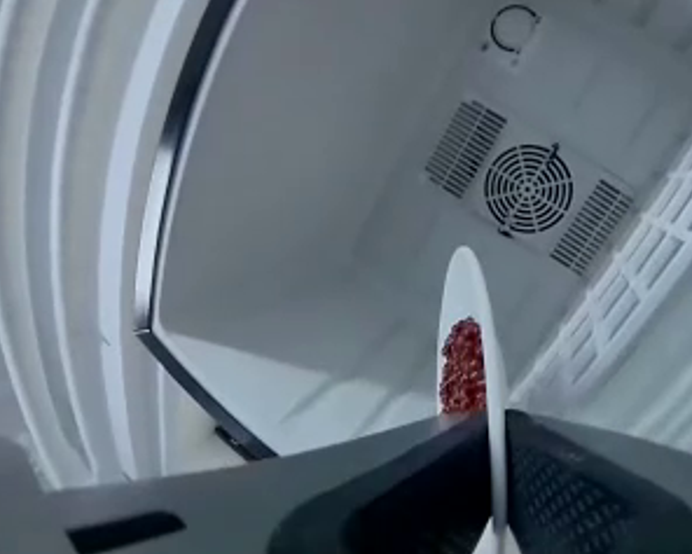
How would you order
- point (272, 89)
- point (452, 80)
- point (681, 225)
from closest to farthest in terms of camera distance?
1. point (681, 225)
2. point (272, 89)
3. point (452, 80)

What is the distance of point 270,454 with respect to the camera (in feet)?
0.736

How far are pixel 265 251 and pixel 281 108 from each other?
113 mm

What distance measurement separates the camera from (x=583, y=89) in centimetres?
22.5

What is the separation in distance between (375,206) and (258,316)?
159mm

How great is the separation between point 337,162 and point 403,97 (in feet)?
0.284

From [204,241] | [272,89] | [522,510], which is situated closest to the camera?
[522,510]

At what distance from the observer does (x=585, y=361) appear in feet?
0.488

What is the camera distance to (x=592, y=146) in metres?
0.234

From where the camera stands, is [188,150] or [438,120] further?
[438,120]

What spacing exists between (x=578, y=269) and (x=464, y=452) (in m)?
0.258

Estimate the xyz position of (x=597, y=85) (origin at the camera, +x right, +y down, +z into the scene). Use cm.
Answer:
(19.8, -16.5, 21.7)

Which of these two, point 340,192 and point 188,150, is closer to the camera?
point 188,150

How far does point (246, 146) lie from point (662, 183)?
27.7 cm

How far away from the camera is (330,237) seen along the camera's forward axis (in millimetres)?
360

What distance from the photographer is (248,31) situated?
16.3 centimetres

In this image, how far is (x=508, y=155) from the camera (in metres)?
0.279

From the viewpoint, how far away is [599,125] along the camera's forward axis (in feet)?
0.741

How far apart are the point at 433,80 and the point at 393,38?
7.9 centimetres

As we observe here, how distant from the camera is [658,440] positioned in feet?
0.772

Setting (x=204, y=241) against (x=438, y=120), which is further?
(x=438, y=120)

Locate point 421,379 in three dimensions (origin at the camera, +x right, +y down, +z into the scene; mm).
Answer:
(60, 88, 296)

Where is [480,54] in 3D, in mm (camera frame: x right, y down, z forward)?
(106, -203, 269)
